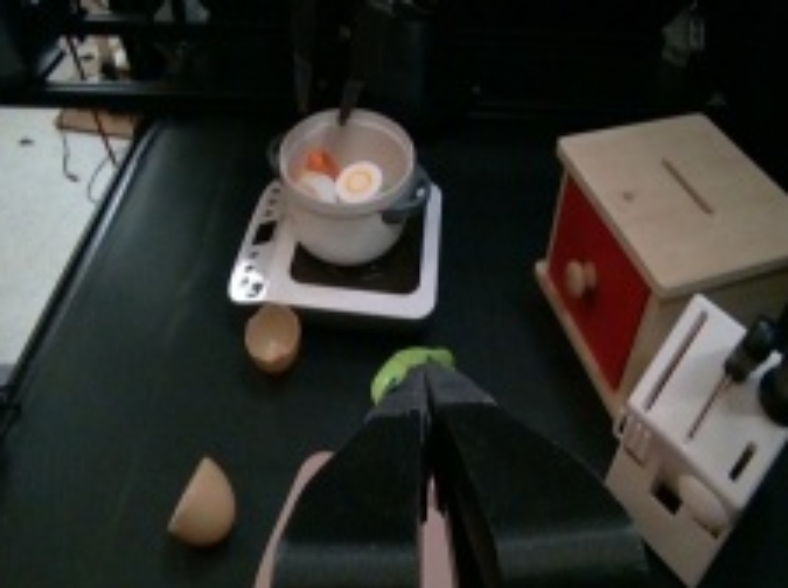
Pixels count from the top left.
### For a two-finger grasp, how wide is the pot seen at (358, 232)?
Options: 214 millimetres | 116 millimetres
116 millimetres

